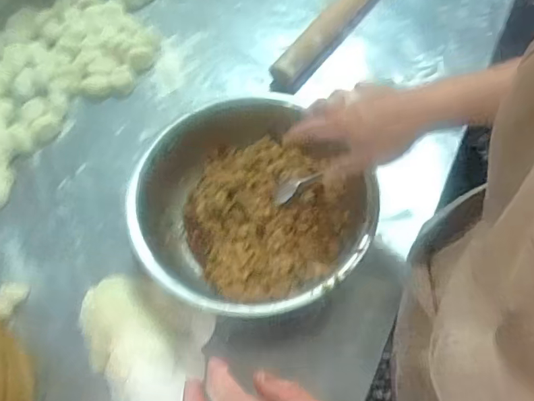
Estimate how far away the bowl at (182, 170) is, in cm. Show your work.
Opposite edges: (124, 207), (380, 207)
True size ~ 29.9 cm
Apparent size = 380 - 124 = 256 px
Focal length ~ 490 px
Distance from the camera = focal length * true size / apparent size = 490 * 29.9 / 256 = 57.2 cm
